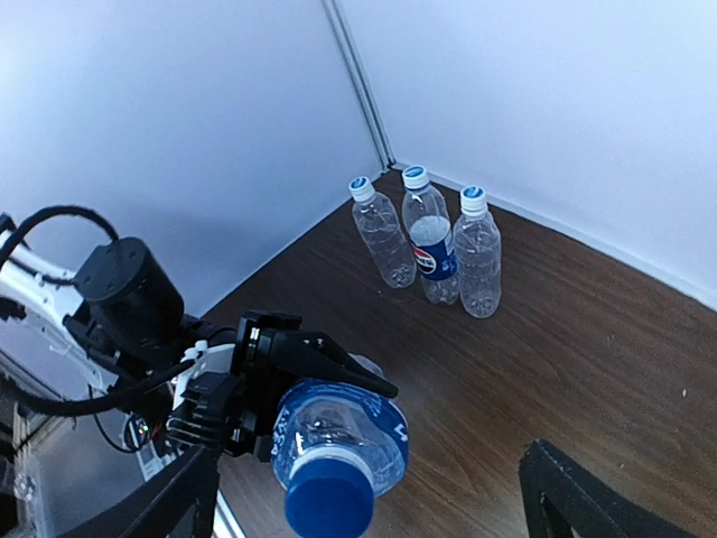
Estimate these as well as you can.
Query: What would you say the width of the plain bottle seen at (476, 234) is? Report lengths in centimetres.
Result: About 5.7 cm across.
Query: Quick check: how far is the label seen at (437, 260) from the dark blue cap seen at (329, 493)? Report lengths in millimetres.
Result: Approximately 435 mm.
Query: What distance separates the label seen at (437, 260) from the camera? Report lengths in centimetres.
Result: The depth is 51.9 cm.
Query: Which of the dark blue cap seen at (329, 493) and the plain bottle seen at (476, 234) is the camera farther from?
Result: The plain bottle, I'd say.
